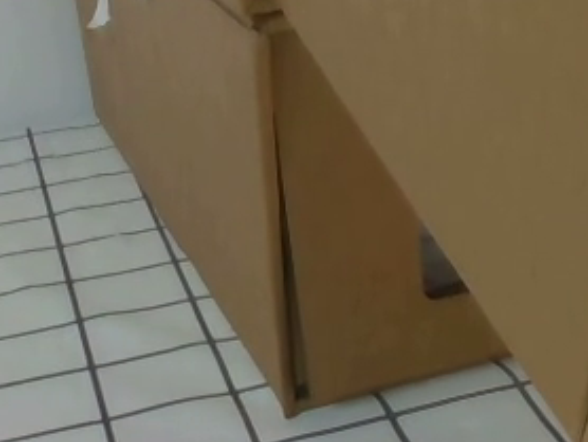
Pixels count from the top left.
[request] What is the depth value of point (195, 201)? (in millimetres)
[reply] The distance from the camera to point (195, 201) is 426 millimetres.
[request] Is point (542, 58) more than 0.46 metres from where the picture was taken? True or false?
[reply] False.
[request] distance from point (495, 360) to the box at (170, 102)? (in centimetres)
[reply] The distance of point (495, 360) from the box at (170, 102) is about 13.7 centimetres.
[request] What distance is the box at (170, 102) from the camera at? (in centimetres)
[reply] Measured from the camera, the box at (170, 102) is 42.7 centimetres away.
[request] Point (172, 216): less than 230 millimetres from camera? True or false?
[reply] False.
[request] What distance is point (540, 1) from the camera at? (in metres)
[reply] From where the picture was taken, point (540, 1) is about 0.193 metres away.
